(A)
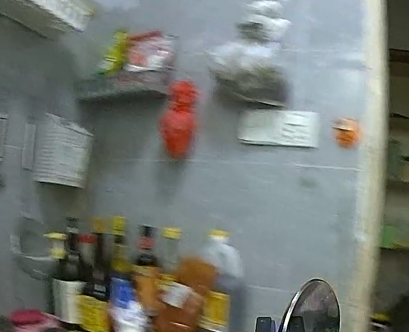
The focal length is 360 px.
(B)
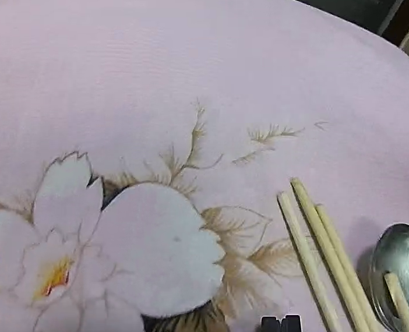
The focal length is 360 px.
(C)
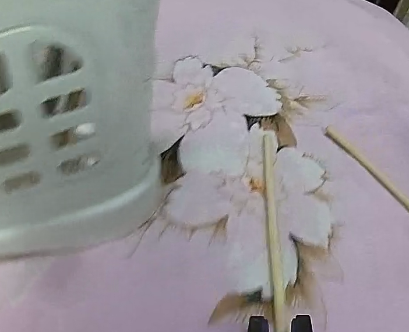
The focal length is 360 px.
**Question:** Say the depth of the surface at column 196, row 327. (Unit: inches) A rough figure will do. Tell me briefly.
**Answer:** Somewhere near 5 in.

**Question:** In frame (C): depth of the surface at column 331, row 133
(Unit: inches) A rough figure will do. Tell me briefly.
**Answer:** 9 in from the camera.

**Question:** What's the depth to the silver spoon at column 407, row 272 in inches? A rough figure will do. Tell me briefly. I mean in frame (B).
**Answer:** 5 in.

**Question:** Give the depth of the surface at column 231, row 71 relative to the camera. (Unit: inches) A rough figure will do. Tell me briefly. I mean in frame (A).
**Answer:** Close to 32 in.

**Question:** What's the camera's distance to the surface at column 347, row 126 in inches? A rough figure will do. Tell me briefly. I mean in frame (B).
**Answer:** That's 8 in.

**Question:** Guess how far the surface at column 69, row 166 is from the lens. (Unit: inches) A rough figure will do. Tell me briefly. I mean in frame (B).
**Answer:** Approximately 5 in.

